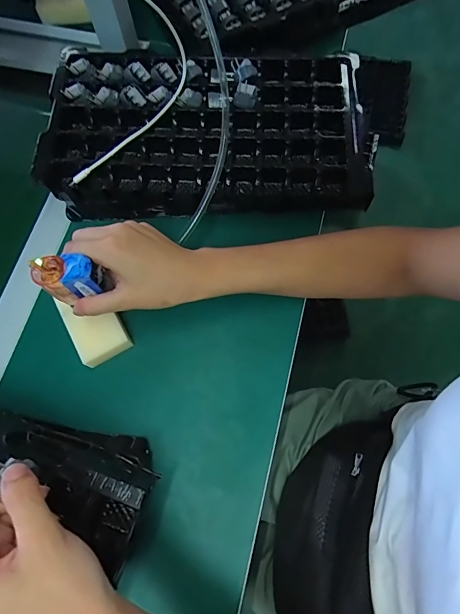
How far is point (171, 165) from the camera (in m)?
0.429
